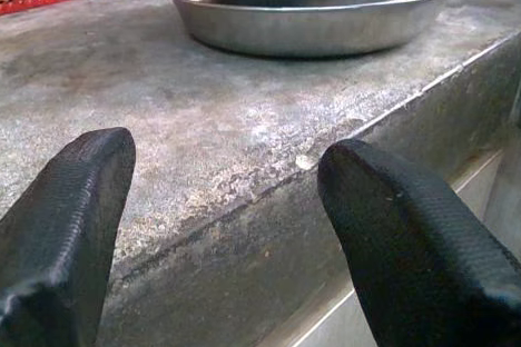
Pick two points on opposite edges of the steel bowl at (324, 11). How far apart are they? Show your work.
Real size ≈ 14.4 cm
Edges: (183, 20), (443, 4)
Size in pixels = √((443 − 183)² + (20 − 4)²) = 260 px
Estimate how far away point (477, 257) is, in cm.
6.0
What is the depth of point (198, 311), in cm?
14.6
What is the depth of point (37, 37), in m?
0.338
